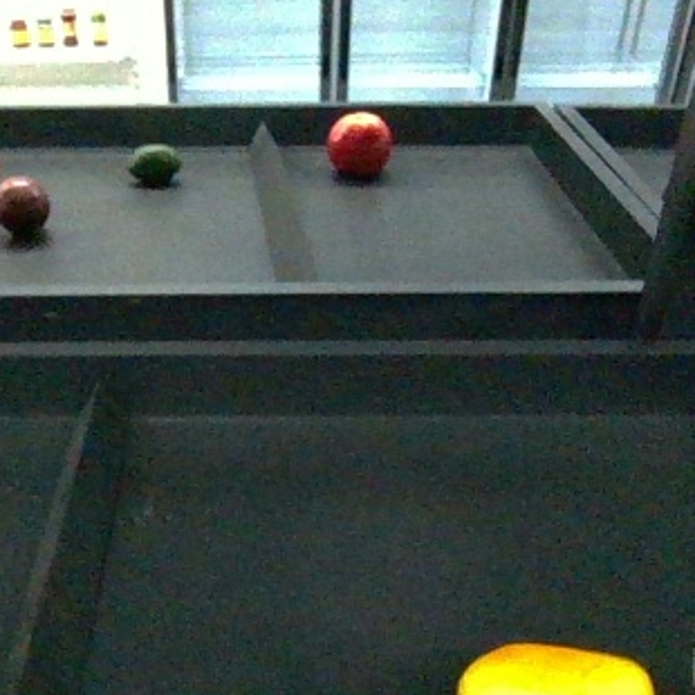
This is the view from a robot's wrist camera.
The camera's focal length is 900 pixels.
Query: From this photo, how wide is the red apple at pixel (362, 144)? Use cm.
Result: Roughly 9.8 cm.
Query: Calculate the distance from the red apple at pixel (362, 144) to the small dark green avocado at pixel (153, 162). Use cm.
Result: 32.6 cm
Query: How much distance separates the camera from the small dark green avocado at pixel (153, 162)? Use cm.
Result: Around 139.0 cm.
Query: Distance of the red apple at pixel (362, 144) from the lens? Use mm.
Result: About 1386 mm from the camera.
